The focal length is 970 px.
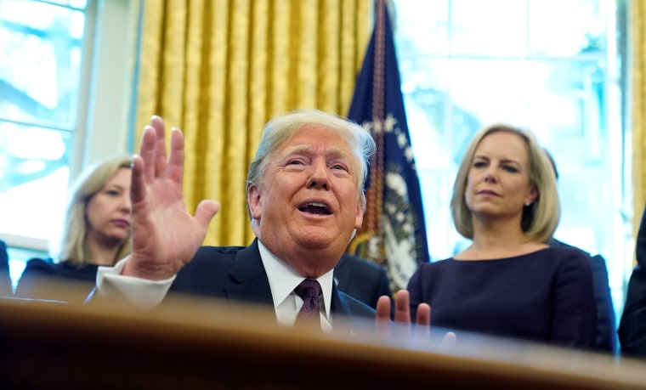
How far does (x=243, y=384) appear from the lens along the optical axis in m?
0.70

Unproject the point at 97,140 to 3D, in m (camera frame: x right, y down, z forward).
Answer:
(-1.30, -0.31, 5.61)

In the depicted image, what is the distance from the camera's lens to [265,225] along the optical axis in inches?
102

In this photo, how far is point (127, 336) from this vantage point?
656 millimetres

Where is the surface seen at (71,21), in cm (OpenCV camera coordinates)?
(-149, -103, 577)

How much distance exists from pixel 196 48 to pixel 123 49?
0.50 metres

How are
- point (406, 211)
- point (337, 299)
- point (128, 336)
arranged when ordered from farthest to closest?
point (406, 211), point (337, 299), point (128, 336)

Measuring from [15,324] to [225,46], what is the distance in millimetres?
5086

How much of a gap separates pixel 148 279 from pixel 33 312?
1.31 metres

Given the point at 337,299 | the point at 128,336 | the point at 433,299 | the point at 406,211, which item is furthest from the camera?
the point at 406,211

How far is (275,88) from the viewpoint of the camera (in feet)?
18.4

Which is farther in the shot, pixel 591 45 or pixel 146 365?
pixel 591 45

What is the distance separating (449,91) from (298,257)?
3.75 metres

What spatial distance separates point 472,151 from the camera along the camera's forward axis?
3678 mm

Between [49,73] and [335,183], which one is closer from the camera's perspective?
[335,183]

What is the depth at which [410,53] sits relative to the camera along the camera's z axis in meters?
6.04

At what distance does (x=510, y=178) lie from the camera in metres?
3.56

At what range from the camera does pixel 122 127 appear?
5520mm

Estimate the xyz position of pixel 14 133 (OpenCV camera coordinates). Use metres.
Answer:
(-1.72, -0.34, 5.42)

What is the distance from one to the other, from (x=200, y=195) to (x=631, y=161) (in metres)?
2.48

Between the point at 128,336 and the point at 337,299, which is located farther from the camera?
the point at 337,299

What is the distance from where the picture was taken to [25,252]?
526cm
